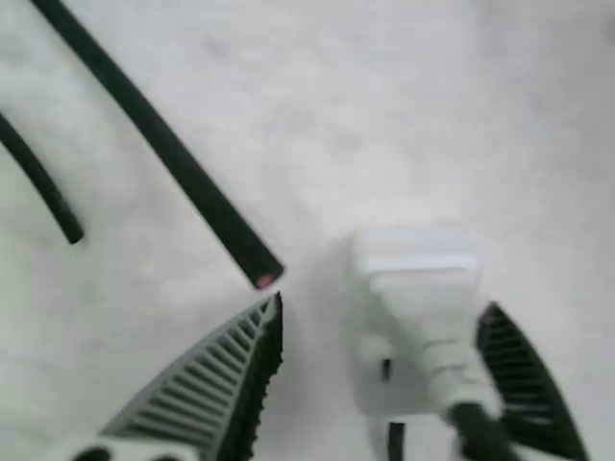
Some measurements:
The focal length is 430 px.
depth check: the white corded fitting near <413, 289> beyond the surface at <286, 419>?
Nope
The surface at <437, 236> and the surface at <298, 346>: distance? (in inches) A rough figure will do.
The real-world distance between the surface at <437, 236> and the surface at <298, 346> is approximately 2 inches.
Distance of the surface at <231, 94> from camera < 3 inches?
Nope
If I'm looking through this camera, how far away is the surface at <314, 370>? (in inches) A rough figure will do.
The depth at the surface at <314, 370> is 6 inches.
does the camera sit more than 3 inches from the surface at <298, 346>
Yep
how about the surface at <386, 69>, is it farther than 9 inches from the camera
Nope
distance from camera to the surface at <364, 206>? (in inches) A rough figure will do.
The distance between the lens and the surface at <364, 206> is 5 inches.
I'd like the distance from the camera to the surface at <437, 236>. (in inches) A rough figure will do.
The depth at the surface at <437, 236> is 5 inches.
